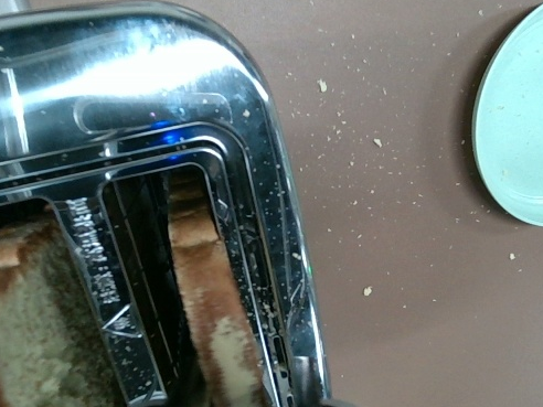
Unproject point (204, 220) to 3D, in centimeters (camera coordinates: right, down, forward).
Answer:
(-2.4, 0.6, 15.6)

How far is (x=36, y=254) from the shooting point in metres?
0.151

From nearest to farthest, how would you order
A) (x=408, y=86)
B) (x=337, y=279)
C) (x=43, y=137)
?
(x=43, y=137) → (x=408, y=86) → (x=337, y=279)

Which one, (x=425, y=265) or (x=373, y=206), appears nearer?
(x=373, y=206)

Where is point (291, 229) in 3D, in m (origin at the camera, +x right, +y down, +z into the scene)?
(0.008, 0.010, 0.162)

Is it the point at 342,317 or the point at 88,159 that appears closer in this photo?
the point at 88,159

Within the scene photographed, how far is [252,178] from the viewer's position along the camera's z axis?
0.501ft

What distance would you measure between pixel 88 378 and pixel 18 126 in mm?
96

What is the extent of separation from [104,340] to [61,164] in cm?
6.7

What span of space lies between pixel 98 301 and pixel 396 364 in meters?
0.343

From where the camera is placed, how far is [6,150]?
5.25 inches

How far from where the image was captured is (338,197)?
14.11 inches

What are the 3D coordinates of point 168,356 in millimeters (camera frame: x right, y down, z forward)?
(-42, 62, 172)

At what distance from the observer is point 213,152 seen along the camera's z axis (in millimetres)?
148

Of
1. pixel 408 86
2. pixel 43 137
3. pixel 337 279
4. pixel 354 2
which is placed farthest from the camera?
pixel 337 279

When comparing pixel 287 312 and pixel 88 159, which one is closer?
pixel 88 159

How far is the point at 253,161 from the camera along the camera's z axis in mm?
151

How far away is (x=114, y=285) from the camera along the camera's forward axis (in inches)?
6.03

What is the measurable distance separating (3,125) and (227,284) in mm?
84

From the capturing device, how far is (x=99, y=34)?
0.133 metres

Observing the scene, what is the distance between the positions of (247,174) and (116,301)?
0.067 m

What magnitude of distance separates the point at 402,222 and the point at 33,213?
0.976ft

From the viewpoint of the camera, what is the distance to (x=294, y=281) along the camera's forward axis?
0.167m
